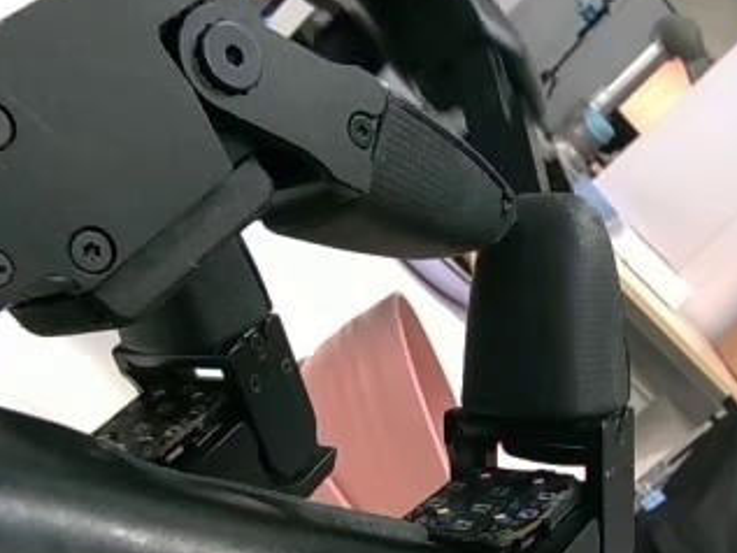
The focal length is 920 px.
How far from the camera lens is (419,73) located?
0.33m

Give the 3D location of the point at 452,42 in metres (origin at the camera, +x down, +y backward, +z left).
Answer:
(-0.079, -0.321, -0.030)

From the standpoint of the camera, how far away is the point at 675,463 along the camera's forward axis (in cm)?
111.7

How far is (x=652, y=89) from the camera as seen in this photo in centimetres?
245.4

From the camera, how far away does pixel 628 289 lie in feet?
5.80

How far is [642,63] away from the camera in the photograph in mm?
2414

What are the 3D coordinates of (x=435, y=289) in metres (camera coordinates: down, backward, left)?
(0.012, -0.786, -0.059)

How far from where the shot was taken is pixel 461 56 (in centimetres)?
32.0

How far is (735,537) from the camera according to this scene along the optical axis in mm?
975

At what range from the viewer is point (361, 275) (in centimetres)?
66.5

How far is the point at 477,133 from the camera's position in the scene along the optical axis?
1.029 feet
